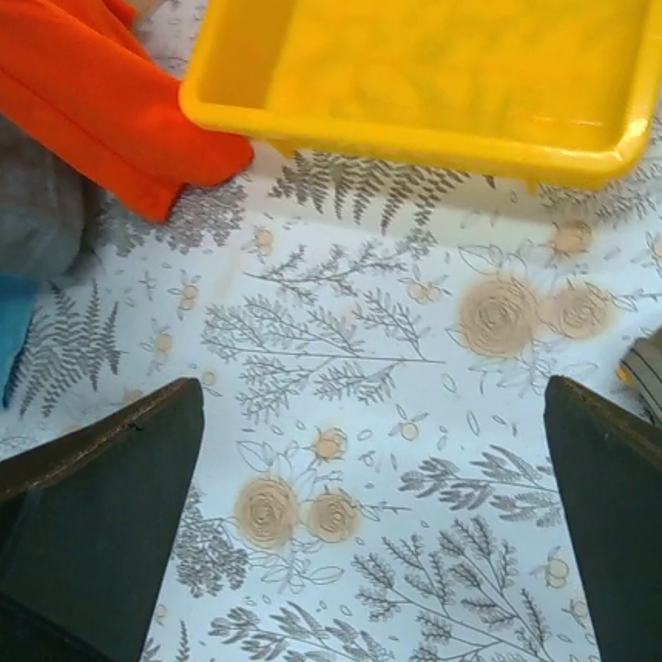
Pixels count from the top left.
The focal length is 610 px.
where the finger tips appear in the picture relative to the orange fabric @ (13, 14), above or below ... Below
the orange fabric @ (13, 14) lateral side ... Left
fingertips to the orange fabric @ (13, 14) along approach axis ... 19.6 cm
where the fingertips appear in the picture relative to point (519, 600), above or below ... Above
